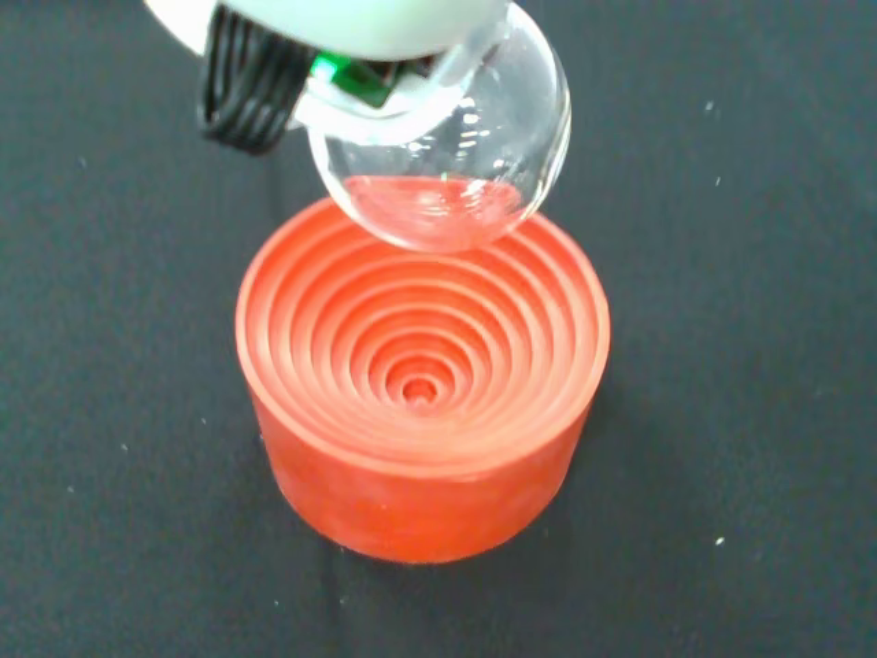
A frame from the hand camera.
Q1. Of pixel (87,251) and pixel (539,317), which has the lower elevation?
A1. pixel (87,251)

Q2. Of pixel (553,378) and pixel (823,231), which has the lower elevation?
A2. pixel (823,231)

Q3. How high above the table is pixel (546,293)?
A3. 1.7 in

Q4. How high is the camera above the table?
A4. 8.7 in

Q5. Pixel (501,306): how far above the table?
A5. 1.4 in

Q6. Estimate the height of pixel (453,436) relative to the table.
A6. 1.4 in

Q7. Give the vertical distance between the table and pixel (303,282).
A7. 1.8 in

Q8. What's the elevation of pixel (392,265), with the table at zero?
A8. 1.6 in

